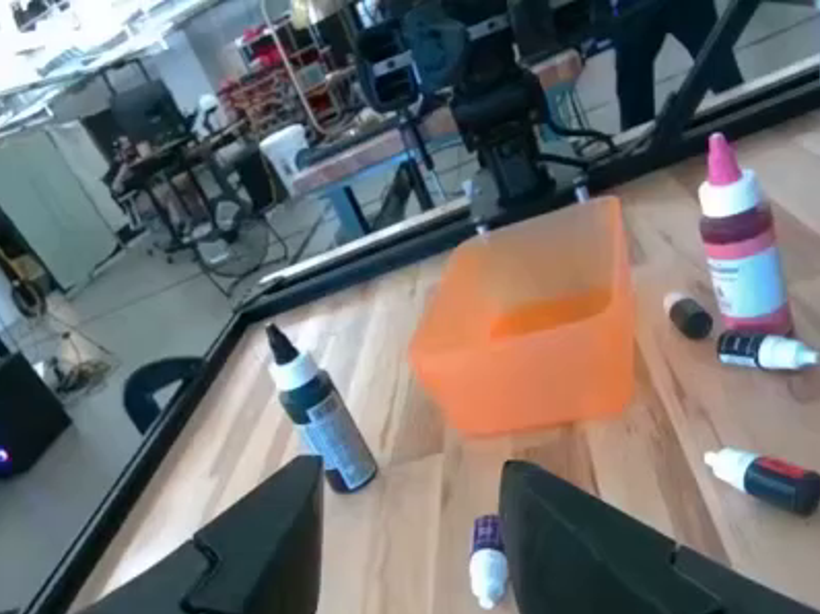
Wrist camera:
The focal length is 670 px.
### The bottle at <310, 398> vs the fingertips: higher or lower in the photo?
higher

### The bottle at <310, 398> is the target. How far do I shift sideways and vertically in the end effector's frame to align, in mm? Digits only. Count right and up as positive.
[-43, -96]

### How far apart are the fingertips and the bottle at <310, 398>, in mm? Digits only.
300

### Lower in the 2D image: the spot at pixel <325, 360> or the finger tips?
the finger tips

